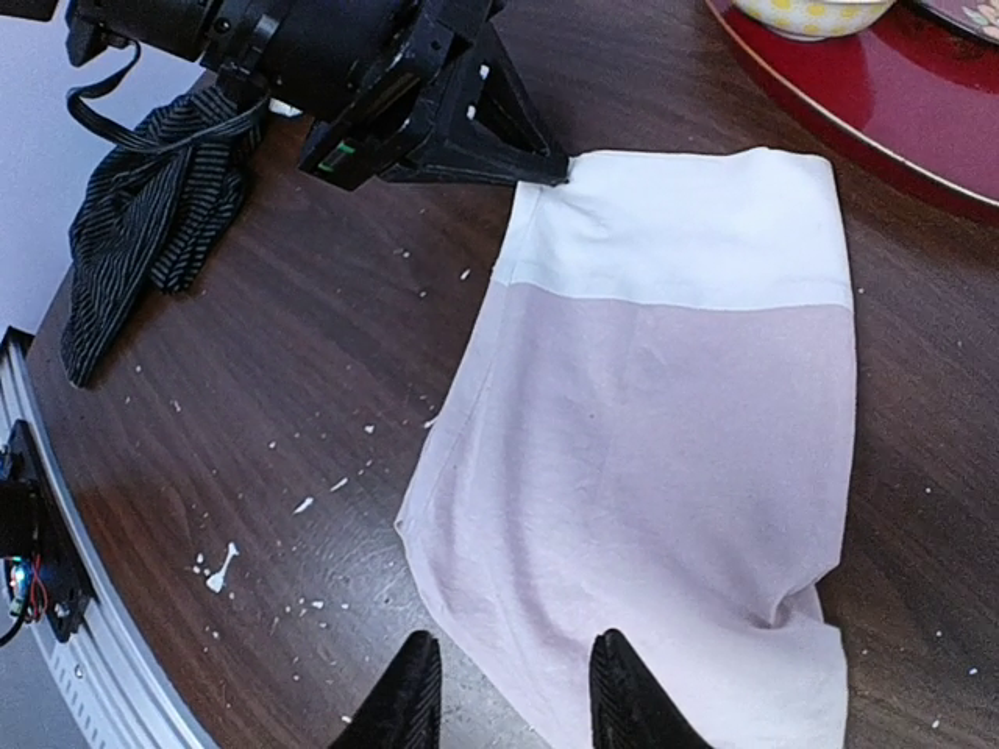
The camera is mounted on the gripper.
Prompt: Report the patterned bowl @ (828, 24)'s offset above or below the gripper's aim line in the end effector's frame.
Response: Up: 16.3 centimetres

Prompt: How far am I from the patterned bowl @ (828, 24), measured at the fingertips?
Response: Approx. 27.0 centimetres

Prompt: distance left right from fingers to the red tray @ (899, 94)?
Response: Right: 19.6 centimetres

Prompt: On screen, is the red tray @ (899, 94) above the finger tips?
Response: Yes

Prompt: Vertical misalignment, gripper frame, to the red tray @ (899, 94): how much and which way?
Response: Up: 13.9 centimetres

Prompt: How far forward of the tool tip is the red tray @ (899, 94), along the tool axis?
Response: Approx. 16.8 centimetres

